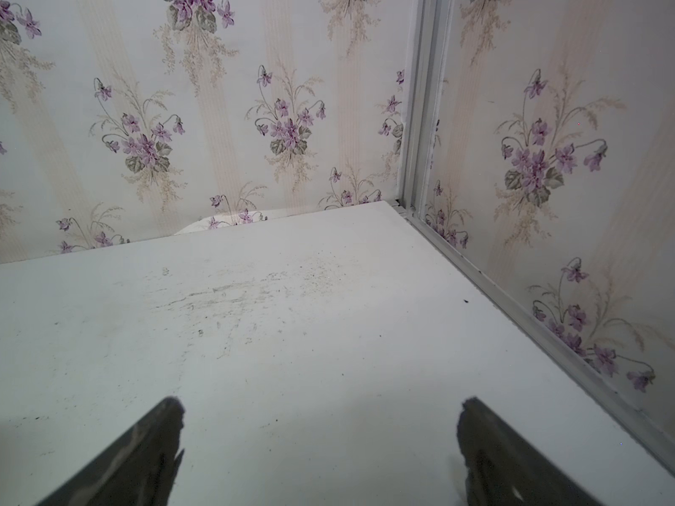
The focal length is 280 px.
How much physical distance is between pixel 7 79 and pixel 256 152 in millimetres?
318

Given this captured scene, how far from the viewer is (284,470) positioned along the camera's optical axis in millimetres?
184

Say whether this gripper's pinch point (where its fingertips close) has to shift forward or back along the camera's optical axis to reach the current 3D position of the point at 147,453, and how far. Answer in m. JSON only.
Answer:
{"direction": "back", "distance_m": 0.023}

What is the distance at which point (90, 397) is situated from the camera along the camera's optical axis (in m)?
0.220

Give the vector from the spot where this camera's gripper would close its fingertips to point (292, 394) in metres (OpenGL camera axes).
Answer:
(-0.030, -0.055, -0.130)

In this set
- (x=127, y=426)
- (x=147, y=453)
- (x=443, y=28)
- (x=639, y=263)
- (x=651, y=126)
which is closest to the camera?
(x=147, y=453)

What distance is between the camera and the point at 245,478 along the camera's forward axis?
7.08 inches

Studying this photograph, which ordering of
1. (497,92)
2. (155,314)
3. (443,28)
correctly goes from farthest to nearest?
(443,28)
(497,92)
(155,314)

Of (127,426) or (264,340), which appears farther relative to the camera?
(264,340)

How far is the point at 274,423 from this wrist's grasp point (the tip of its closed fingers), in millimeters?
137

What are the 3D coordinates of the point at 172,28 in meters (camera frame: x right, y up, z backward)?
(-0.219, 0.277, -0.356)

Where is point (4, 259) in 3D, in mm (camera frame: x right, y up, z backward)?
(-527, -9, -406)

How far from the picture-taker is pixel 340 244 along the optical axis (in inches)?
15.91

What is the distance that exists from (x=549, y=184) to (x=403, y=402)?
26.5cm

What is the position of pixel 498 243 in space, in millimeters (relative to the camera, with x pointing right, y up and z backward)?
(212, 12, -396)

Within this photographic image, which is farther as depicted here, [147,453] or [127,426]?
[127,426]

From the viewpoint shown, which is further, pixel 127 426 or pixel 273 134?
pixel 273 134

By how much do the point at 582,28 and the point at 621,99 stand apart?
0.073 metres

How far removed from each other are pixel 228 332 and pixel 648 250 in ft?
1.213

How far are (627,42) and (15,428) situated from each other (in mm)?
555

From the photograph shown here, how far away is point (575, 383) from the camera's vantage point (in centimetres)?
23.6

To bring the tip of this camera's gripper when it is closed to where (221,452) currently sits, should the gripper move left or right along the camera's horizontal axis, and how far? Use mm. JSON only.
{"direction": "left", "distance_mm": 74}

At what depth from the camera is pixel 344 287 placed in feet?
1.084

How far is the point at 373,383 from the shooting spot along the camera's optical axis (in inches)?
9.21

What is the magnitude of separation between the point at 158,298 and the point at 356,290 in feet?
0.757

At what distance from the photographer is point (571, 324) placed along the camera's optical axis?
32.1 cm

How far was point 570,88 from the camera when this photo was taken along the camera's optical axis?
0.288 m
